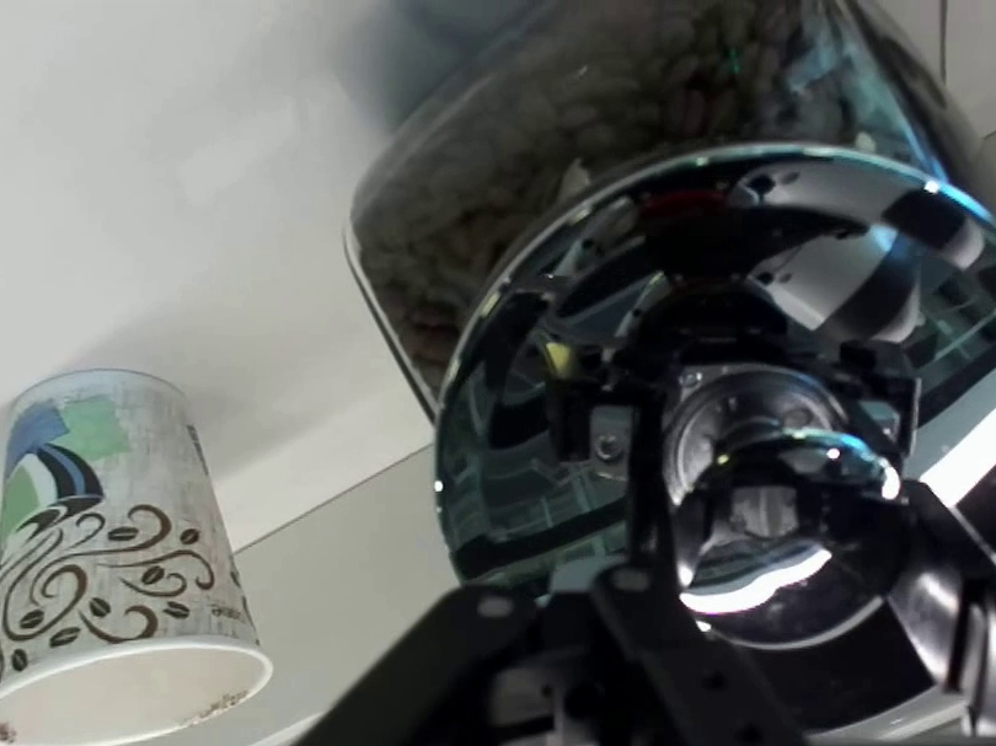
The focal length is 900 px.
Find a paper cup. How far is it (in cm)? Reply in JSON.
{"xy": [107, 554], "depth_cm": 28.1}
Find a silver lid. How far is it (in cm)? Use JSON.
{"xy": [766, 325], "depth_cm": 17.1}
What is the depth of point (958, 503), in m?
0.196
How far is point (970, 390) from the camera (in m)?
0.184
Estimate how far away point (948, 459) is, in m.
0.191
